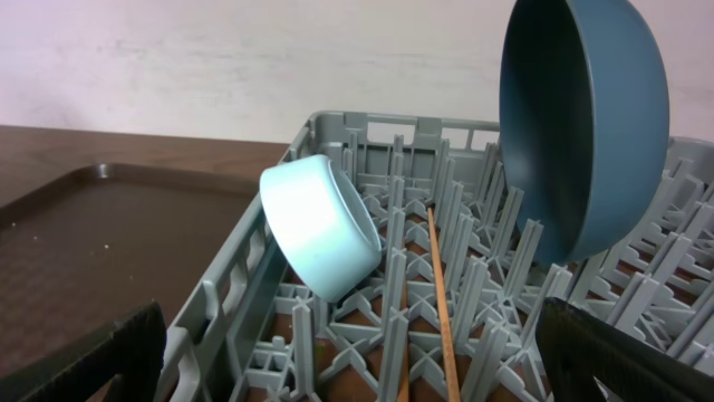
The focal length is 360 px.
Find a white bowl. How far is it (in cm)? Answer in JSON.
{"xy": [324, 229], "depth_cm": 23.8}
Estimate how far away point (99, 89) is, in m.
0.605
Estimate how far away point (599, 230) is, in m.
0.202
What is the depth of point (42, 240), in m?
0.373
